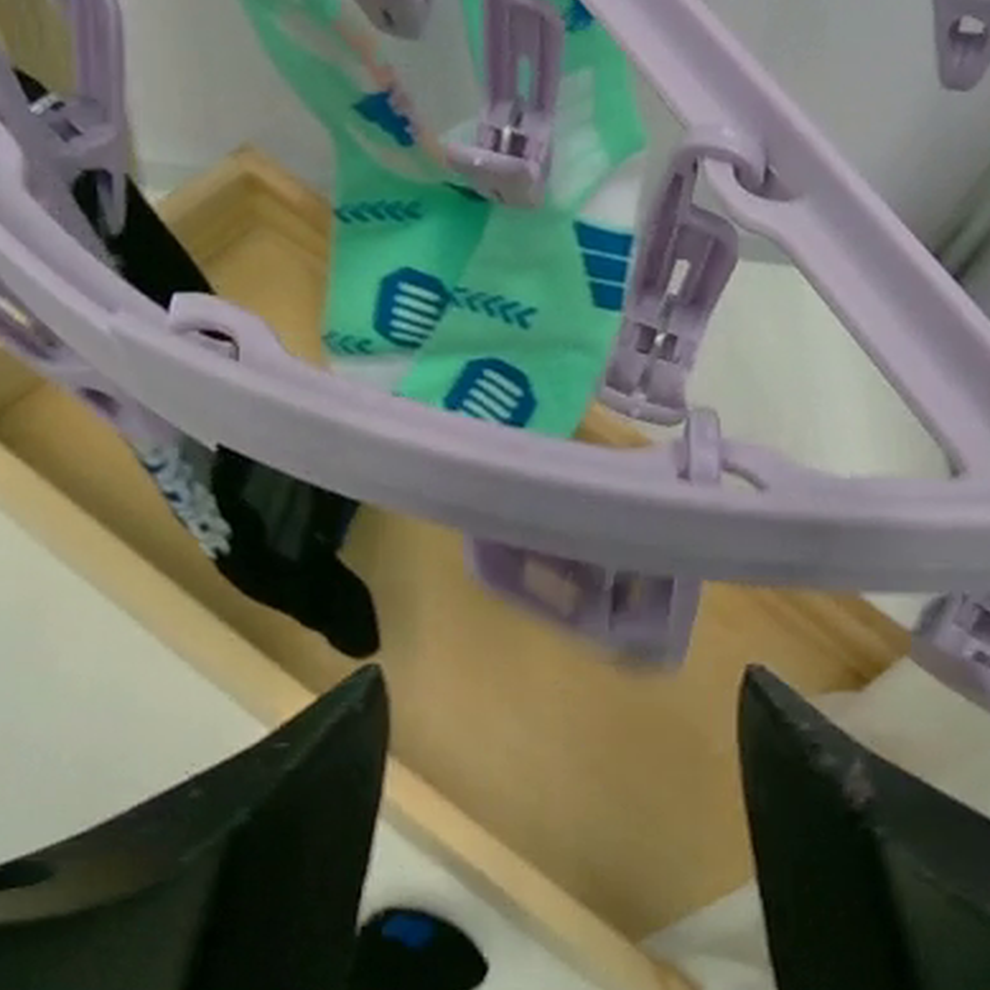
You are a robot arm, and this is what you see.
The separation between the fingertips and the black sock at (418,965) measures 14.1 in.
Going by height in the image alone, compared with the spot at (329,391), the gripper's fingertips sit lower.
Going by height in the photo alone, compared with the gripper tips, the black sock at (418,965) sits lower.
